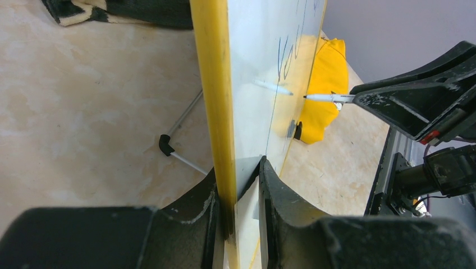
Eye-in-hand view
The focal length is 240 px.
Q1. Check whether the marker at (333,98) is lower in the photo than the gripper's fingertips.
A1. no

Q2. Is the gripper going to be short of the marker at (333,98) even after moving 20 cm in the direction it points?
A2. no

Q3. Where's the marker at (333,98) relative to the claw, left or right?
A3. right

